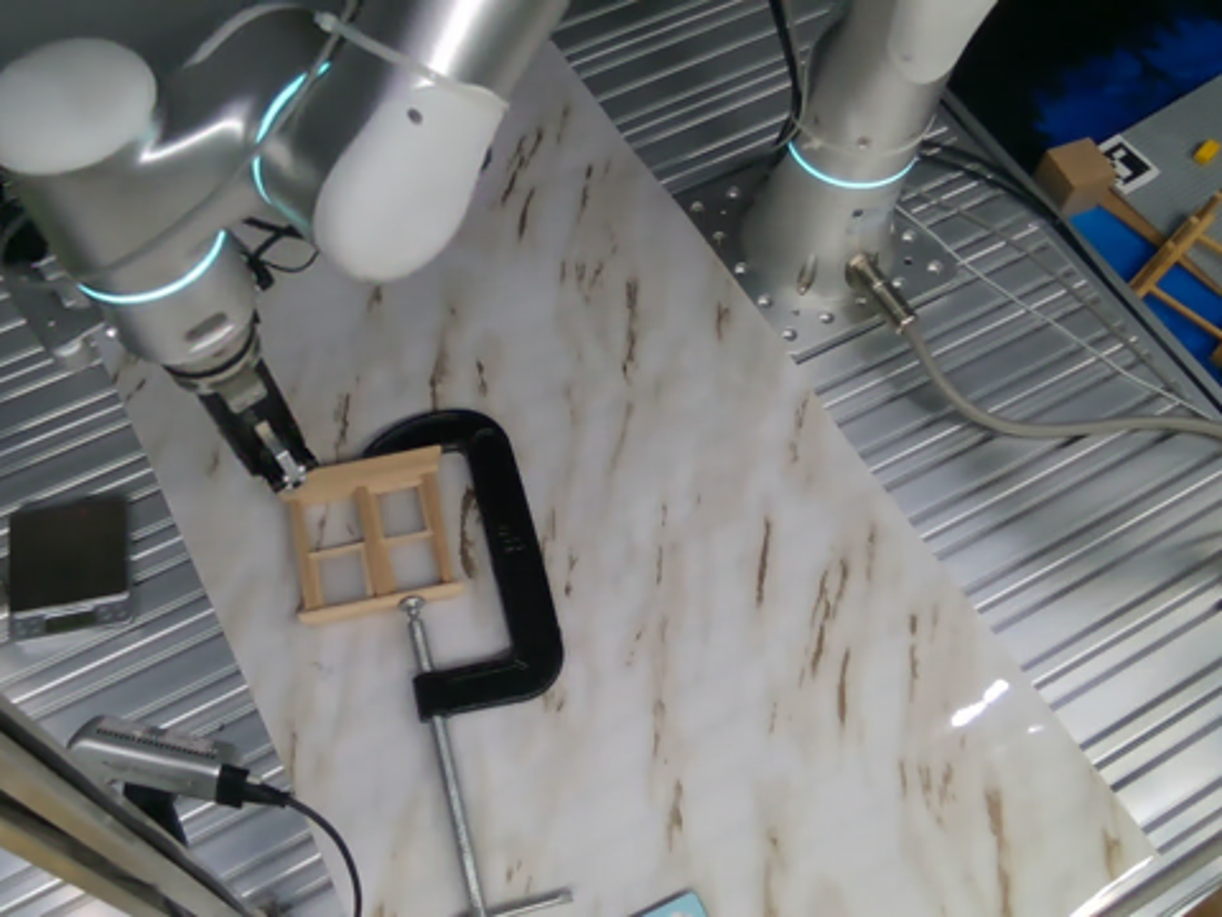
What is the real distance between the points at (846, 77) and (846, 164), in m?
0.092
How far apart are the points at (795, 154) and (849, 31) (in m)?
0.148
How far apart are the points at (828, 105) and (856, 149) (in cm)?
4.8
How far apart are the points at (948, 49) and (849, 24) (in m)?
0.082
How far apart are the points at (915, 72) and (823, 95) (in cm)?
8.5
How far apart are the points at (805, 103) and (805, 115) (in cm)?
1.1
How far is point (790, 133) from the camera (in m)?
1.091
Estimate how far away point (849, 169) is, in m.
1.059
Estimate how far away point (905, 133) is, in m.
1.024
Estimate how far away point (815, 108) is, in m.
1.031
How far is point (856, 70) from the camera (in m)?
0.971
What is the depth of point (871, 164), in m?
1.051
